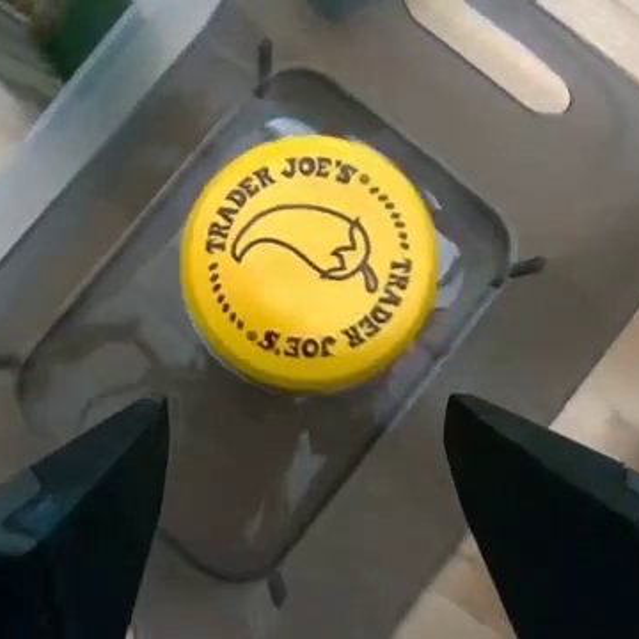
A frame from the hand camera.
**Question:** What's the minimum gripper opening that fits around the yellow-lidded jar? In centimeters, please.
**Answer:** 4.9 centimeters

**Question:** The yellow-lidded jar @ (307, 263) and the grey tray @ (584, 160): distance? In centimeters, please.
**Answer:** 18.1 centimeters

**Question:** Estimate the distance from the camera to the yellow-lidded jar. In centimeters, please.
**Answer:** 10.9 centimeters

